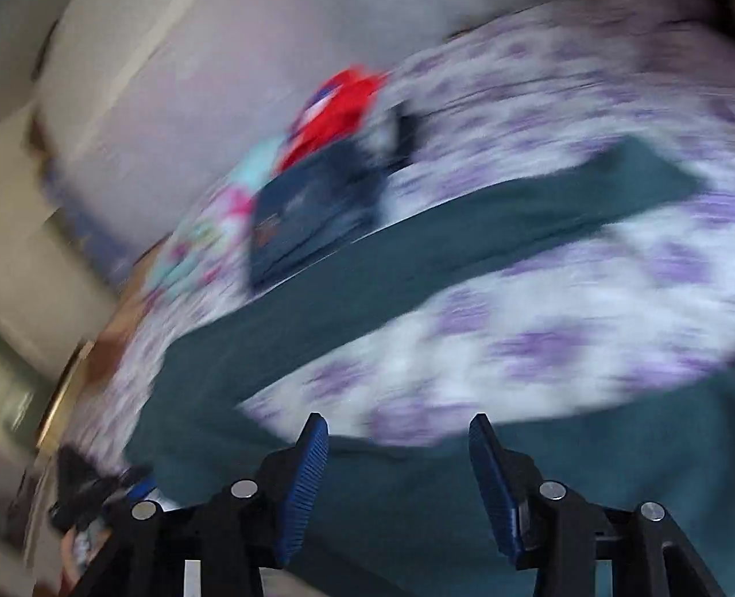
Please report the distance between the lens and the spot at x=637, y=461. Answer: 10.7 centimetres
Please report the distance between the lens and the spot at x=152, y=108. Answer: 80.1 centimetres
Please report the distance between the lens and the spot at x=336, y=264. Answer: 38.2 centimetres
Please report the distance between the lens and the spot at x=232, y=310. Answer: 49.1 centimetres
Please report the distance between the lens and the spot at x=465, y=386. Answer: 19.6 centimetres
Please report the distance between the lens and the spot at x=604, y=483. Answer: 11.0 centimetres
